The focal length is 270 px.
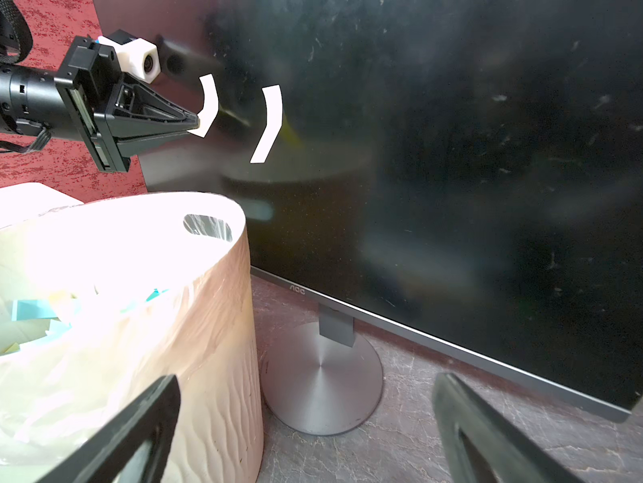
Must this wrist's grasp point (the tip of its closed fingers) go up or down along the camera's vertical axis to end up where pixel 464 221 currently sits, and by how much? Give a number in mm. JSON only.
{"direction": "up", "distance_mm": 64}

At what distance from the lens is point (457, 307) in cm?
26.1

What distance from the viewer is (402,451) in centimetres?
36.0

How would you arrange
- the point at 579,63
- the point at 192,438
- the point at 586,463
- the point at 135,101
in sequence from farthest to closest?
the point at 586,463 > the point at 135,101 > the point at 192,438 > the point at 579,63

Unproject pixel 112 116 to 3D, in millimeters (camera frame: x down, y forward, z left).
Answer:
(-104, 224, 186)

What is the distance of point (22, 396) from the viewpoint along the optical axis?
0.12 m

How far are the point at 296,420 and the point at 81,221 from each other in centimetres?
36.7

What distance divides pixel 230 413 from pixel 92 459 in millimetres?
211

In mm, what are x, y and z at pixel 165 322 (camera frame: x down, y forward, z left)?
(44, 153, 92)

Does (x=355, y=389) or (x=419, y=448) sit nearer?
(x=419, y=448)

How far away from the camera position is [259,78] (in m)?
0.26

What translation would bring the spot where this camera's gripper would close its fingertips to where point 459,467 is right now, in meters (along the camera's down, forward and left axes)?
(0.014, -0.011, -0.047)

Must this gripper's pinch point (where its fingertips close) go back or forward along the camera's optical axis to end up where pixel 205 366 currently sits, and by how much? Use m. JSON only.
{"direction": "forward", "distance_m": 0.097}

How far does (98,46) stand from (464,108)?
31.0cm

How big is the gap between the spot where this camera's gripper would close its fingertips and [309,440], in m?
0.34

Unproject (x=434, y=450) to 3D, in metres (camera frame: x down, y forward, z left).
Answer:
(0.248, 0.362, -0.142)

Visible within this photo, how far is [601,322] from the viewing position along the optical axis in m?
0.21

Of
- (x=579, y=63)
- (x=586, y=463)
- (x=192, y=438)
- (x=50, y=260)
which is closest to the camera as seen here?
(x=579, y=63)

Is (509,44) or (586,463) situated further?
(586,463)

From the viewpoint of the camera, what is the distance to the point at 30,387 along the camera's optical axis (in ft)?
0.39

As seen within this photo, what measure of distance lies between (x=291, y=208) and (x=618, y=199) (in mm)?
252

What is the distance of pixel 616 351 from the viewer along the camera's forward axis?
0.714 feet

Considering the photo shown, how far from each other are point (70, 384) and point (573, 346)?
1.112 feet

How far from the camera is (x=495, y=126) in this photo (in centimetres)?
19.3

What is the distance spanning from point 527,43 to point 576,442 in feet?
1.46

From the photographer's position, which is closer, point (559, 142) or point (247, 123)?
point (559, 142)

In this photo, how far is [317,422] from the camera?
14.95 inches
